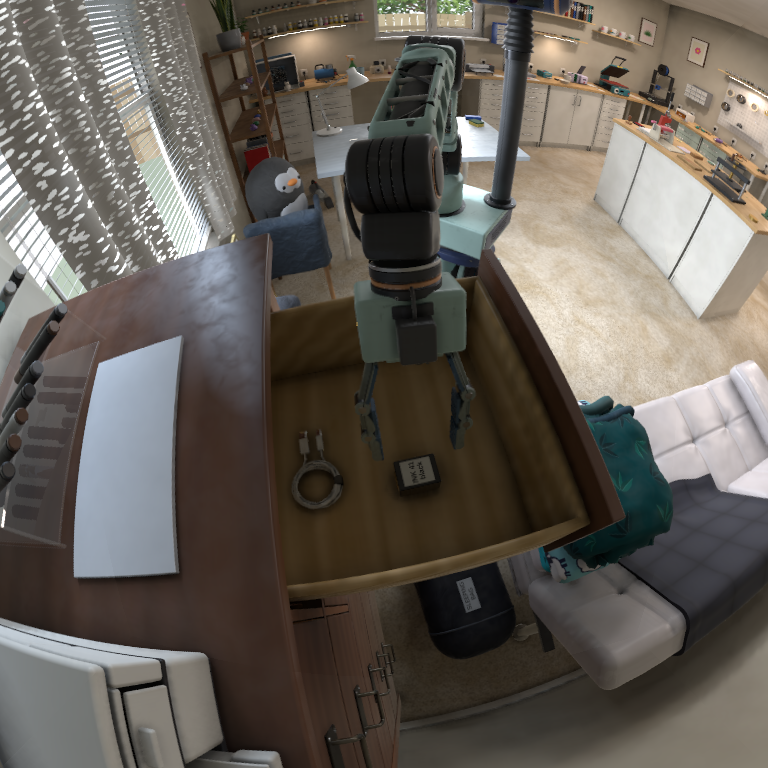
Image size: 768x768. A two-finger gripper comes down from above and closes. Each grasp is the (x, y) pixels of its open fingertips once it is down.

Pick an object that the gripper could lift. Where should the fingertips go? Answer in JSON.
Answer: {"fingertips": [[385, 468], [448, 485]]}

